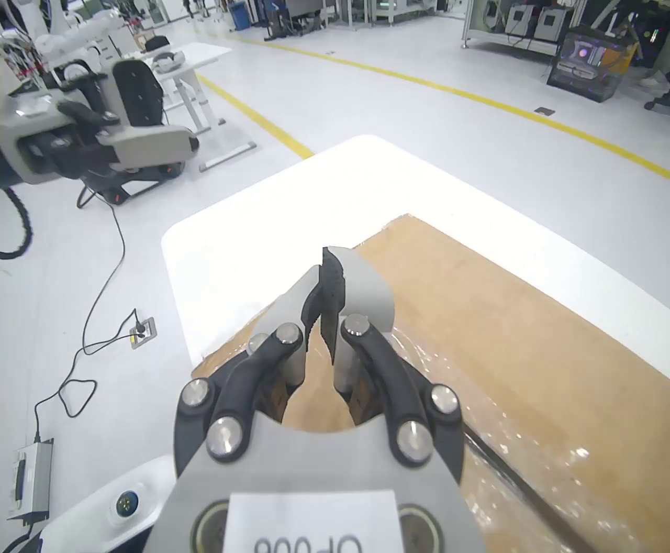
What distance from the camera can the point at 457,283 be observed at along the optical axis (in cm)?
19.3

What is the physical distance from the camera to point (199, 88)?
5.327 feet

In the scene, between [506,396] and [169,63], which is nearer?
[506,396]

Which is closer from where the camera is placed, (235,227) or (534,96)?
(235,227)

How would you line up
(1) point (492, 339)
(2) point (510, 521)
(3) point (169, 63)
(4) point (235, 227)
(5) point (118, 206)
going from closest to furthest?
(2) point (510, 521) < (1) point (492, 339) < (4) point (235, 227) < (3) point (169, 63) < (5) point (118, 206)

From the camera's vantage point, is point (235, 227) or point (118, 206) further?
point (118, 206)

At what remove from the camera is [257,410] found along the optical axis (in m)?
0.068

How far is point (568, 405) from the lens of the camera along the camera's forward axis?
134mm

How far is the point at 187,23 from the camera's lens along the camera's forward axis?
479.9cm

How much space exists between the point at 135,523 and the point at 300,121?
8.039 feet

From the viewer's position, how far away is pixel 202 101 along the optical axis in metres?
1.658

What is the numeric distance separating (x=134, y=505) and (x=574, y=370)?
0.745 metres

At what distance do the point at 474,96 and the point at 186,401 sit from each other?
275.7 cm

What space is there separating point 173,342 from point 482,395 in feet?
3.964

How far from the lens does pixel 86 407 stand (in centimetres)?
93.7

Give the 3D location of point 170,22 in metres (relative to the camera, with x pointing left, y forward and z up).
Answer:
(3.229, 4.748, 5.120)

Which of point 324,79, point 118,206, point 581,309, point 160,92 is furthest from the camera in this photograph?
point 324,79

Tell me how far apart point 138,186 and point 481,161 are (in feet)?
7.749

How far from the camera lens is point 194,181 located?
179.2 cm

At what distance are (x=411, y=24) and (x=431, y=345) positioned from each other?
5.368 m

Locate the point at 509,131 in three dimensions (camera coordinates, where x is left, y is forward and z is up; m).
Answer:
(-1.261, 1.632, 0.944)

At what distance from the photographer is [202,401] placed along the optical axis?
2.65 inches

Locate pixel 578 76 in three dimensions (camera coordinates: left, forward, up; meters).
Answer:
(-2.068, 1.783, 1.574)
